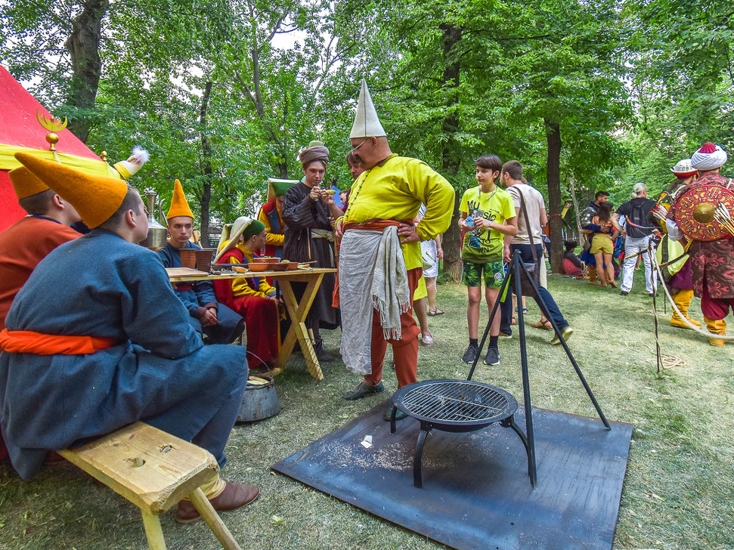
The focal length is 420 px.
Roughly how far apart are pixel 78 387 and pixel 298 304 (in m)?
2.39

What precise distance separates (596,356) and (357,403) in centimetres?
258

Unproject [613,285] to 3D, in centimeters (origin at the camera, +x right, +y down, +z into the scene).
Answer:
(521, 21, 885)

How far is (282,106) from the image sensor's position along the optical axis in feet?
50.4

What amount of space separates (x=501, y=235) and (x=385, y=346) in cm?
192

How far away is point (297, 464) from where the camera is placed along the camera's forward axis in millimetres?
2298

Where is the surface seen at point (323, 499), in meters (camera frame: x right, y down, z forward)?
(-0.21, 1.08, 2.02)

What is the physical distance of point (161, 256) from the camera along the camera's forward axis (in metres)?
3.59

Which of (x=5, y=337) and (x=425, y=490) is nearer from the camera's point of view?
(x=5, y=337)

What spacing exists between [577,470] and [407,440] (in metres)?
0.93

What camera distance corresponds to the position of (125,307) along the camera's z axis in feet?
5.19

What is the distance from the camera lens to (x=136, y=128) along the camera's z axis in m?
9.22

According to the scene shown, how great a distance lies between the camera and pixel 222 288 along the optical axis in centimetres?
398

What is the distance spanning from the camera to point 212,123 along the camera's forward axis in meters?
11.8

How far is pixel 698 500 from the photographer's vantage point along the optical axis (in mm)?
1965

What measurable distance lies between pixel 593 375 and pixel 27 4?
1091 centimetres

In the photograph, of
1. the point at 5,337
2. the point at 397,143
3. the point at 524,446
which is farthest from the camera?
the point at 397,143

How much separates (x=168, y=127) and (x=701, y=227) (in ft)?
36.0

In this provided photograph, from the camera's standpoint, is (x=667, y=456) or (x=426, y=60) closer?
(x=667, y=456)

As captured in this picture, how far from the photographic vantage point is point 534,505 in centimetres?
191

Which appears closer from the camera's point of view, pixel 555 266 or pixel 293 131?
pixel 555 266

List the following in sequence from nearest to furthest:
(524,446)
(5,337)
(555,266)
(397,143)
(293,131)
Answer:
(5,337) < (524,446) < (397,143) < (555,266) < (293,131)

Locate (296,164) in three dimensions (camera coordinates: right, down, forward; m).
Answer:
(-2.43, -3.82, 14.43)
